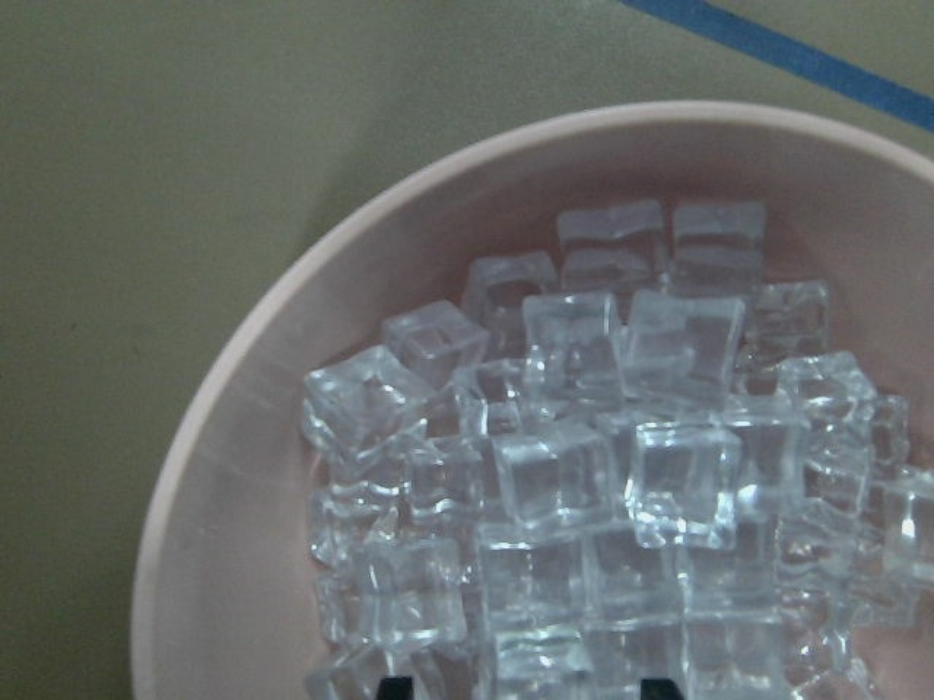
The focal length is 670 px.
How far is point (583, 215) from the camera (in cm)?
15.9
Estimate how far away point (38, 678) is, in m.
0.218
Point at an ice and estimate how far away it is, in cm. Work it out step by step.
Pixel: (432, 339)
Endpoints: (402, 314), (468, 365)
Apparent size = √((468 - 402)² + (365 - 314)²) = 83 px
Real size ≈ 2.1 cm
Distance = focal length × real size / apparent size = 670 × 2.1 / 83 = 17.0 cm
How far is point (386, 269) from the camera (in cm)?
14.1
